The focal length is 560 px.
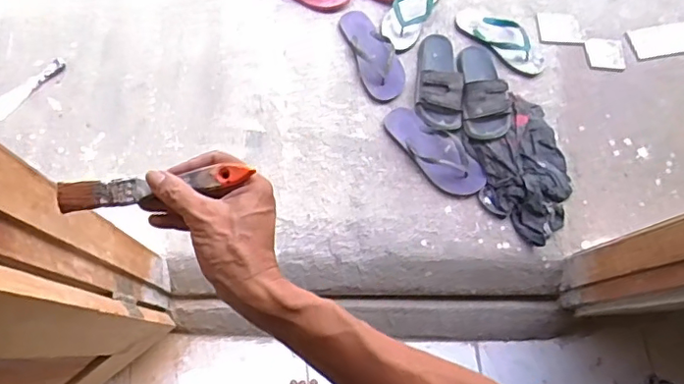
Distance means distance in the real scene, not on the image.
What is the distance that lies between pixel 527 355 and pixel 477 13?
32.44 inches

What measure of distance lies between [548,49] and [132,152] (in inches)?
39.61

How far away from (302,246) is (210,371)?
0.35 m

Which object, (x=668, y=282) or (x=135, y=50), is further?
(x=135, y=50)

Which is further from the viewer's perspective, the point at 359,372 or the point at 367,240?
the point at 367,240

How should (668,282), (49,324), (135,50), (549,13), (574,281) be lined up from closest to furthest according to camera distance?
(49,324)
(668,282)
(574,281)
(135,50)
(549,13)

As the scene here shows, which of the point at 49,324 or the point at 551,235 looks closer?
the point at 49,324

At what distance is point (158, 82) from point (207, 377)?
694mm

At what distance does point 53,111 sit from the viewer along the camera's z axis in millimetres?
1259

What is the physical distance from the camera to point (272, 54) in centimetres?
134.5

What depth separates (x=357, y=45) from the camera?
1.35 meters

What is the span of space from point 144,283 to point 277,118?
487 millimetres

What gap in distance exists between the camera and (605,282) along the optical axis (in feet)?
3.68

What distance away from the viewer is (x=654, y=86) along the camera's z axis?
1340 mm

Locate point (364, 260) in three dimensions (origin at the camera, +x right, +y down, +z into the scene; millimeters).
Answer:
(46, 147, 1226)

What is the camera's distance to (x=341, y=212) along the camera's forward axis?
1.24 metres

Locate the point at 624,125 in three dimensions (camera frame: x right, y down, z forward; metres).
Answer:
(0.640, -0.154, 1.325)

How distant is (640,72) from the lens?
1.34 metres

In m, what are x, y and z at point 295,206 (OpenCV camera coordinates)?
(-0.104, 0.032, 1.241)

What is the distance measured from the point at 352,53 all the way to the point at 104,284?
0.80 metres

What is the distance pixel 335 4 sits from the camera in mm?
1399

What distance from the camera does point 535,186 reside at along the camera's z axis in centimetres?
125.0

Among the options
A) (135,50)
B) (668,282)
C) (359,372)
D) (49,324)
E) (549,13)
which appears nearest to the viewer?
(359,372)
